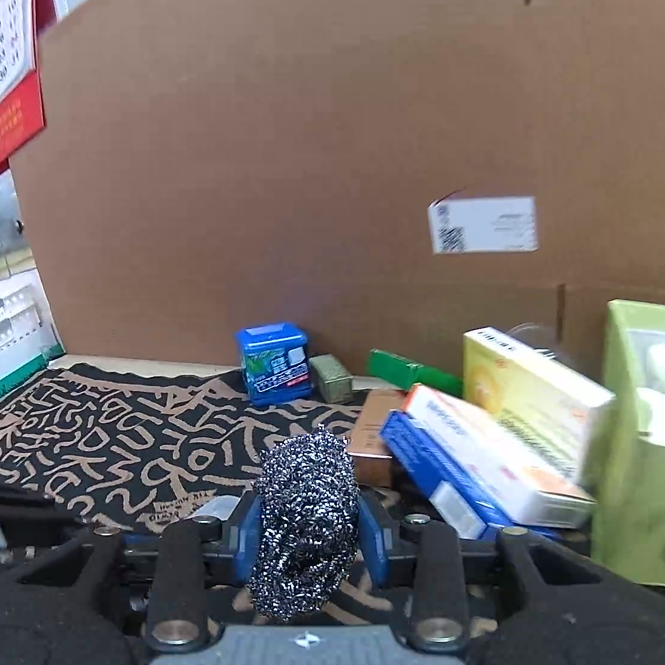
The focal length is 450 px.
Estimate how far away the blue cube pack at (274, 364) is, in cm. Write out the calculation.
True size ≈ 5.7 cm
Edges: (242, 369), (309, 359)
Apparent size = √((309 − 242)² + (369 − 359)²) = 68 px
Depth = focal length × true size ÷ apparent size = 450 × 5.7 ÷ 68 = 37.7 cm
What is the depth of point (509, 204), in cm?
27.8
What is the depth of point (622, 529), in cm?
15.5
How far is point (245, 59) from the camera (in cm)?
29.6
